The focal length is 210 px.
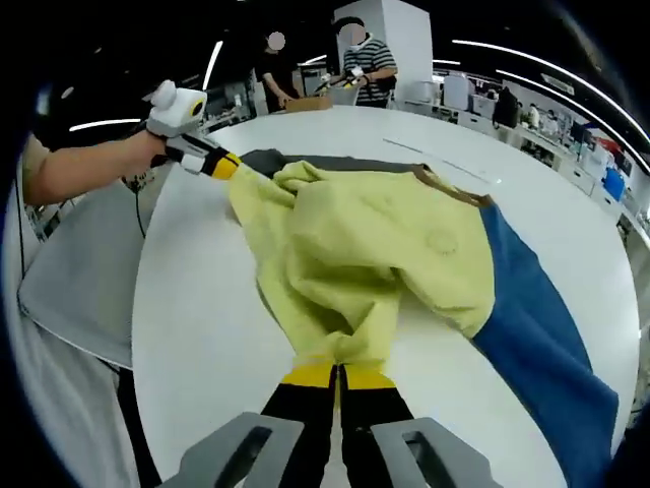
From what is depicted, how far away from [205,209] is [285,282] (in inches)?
9.29

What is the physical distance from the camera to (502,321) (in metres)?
0.122

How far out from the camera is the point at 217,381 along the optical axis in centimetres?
11.8

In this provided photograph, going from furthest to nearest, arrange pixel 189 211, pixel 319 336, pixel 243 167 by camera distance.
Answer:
pixel 189 211
pixel 243 167
pixel 319 336

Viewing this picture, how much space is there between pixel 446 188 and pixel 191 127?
36.6 cm

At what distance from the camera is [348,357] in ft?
0.352

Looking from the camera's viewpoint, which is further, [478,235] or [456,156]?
[456,156]

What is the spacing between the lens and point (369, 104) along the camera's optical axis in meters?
1.283

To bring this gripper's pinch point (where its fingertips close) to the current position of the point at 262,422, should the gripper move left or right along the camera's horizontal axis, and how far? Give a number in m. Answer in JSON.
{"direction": "left", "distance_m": 0.034}

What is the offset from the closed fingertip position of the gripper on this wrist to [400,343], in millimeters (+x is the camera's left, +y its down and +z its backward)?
(-33, -2, 0)

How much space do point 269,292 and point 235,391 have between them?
3.20 inches

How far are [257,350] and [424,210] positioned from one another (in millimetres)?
209

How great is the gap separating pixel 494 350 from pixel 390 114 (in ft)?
3.329

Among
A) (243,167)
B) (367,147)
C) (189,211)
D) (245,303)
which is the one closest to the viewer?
(245,303)

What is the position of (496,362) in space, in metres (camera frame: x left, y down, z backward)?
(-0.116, 0.072, -0.107)

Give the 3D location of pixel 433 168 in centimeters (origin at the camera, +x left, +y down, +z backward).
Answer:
(-18.0, -16.5, -32.8)

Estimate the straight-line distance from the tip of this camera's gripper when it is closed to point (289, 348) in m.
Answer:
0.040

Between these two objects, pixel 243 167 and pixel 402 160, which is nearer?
pixel 243 167

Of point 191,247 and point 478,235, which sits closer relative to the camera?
point 478,235

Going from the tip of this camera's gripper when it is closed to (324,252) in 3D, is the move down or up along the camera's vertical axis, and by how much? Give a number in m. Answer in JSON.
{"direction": "up", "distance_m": 0.061}

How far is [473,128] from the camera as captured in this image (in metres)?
1.524

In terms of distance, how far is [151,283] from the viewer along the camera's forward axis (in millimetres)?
200

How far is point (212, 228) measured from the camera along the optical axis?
9.95 inches

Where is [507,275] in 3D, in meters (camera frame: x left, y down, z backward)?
(-0.160, 0.012, -0.149)

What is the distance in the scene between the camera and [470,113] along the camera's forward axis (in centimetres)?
145.6

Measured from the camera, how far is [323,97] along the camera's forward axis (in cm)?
107.8

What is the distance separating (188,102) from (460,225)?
0.359m
